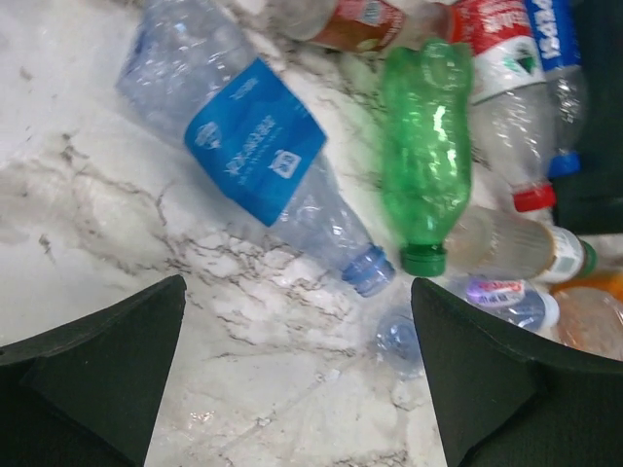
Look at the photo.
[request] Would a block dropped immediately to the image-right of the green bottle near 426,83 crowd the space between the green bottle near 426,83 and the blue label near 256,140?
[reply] no
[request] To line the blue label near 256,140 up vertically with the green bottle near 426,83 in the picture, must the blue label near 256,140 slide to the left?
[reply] no
